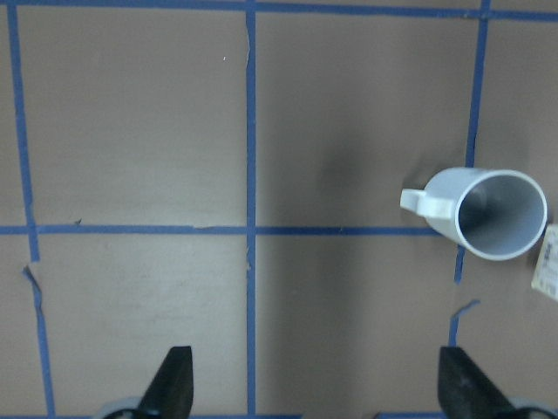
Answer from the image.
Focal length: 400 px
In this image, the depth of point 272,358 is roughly 19 inches.
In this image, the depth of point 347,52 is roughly 17 inches.
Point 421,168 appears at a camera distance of 18 inches.
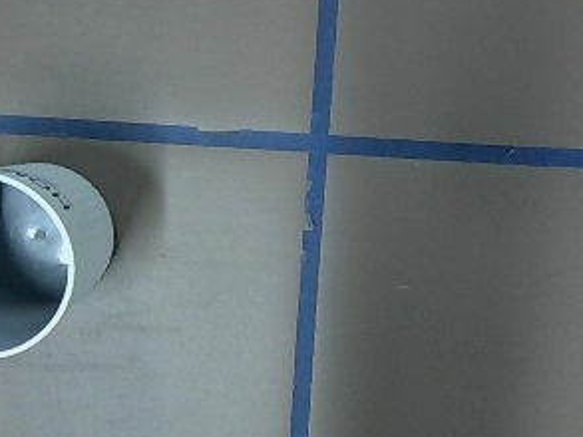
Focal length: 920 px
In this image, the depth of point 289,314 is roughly 20 inches.
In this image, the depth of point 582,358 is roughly 20 inches.
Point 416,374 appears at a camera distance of 20 inches.
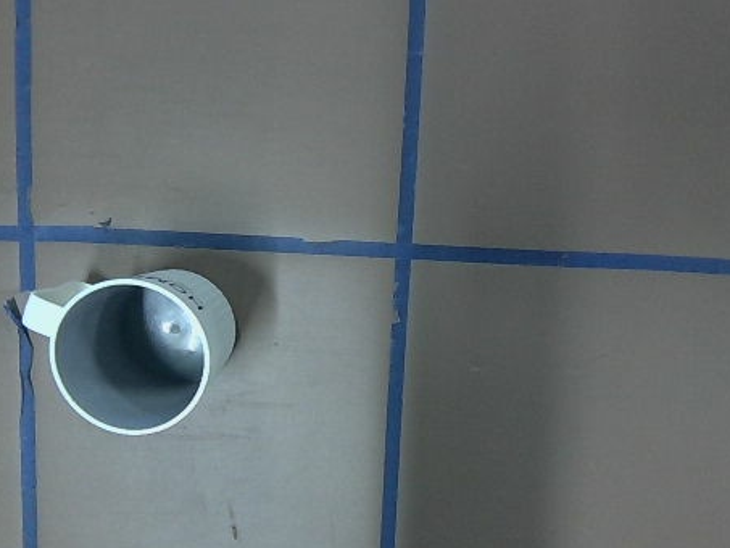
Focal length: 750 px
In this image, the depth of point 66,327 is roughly 15 inches.
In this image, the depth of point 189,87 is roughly 18 inches.
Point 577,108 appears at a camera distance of 18 inches.
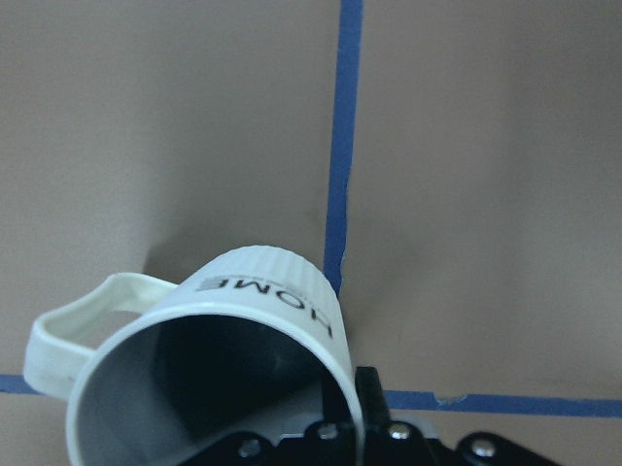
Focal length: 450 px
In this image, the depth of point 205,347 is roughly 8 inches.
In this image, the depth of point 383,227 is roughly 8 inches.
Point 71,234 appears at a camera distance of 8 inches.
